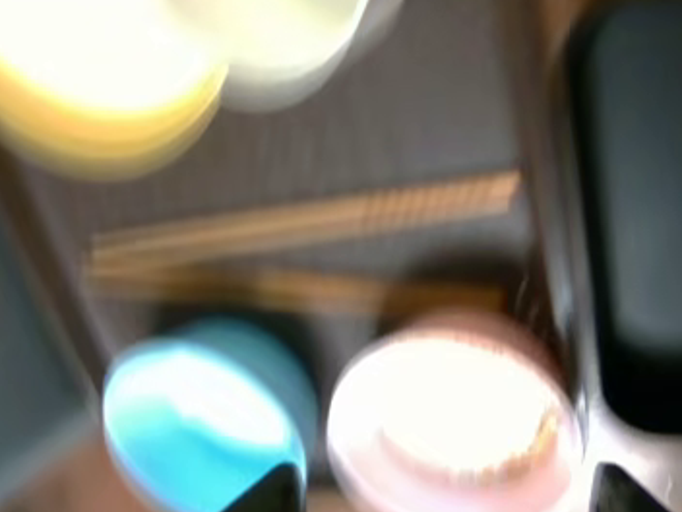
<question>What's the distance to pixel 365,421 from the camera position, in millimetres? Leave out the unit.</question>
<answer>310</answer>
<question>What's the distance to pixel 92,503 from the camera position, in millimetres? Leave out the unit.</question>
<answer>488</answer>
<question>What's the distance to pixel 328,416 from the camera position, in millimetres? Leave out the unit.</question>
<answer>361</answer>
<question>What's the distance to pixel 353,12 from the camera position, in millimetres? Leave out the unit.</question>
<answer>267</answer>
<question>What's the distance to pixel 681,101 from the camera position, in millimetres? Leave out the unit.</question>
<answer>232</answer>
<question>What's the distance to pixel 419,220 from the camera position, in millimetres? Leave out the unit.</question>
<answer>295</answer>
